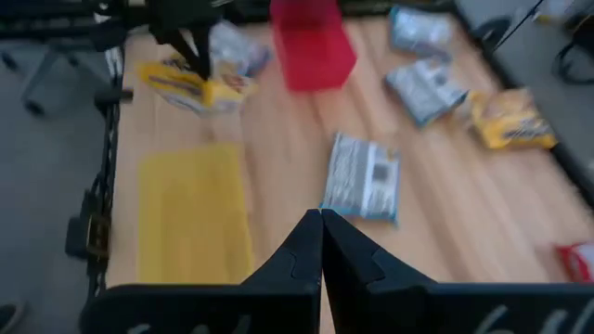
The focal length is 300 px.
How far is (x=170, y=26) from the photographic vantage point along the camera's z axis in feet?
1.007

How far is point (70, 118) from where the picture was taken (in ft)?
4.757

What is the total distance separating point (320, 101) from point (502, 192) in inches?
13.32

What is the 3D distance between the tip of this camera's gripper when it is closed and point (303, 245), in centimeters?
3.4

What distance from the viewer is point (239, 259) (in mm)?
400

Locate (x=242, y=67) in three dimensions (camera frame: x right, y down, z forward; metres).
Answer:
(-0.093, -0.182, 0.534)

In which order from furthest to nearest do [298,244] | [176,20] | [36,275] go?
[36,275], [176,20], [298,244]

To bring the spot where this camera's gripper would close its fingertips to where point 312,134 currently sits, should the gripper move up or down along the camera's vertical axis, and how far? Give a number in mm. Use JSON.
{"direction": "up", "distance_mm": 77}

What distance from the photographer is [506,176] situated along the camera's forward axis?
50.1cm

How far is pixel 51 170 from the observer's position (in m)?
1.313

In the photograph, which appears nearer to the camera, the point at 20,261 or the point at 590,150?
the point at 20,261

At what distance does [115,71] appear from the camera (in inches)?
21.12

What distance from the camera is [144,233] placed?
405 mm

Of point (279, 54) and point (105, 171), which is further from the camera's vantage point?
point (279, 54)

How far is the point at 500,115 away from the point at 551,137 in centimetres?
10.0

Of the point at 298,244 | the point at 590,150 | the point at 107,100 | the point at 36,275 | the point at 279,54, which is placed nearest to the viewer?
the point at 298,244

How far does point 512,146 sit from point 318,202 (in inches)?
14.33

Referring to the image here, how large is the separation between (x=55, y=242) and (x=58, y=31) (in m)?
0.950

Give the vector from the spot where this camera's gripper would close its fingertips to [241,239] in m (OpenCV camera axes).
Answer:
(-0.083, 0.078, 0.303)

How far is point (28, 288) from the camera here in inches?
42.41

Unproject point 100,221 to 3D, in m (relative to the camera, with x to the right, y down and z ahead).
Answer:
(-0.247, 0.066, 0.381)

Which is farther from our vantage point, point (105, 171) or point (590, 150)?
point (590, 150)

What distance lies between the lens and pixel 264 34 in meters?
0.626

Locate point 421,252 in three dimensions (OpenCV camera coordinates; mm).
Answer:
(180, 118, 426)

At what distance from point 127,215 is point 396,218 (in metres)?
0.375

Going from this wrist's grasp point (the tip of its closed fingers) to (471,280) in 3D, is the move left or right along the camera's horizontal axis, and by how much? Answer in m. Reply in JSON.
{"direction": "right", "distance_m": 0.233}

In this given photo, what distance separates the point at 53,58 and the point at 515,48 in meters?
2.875
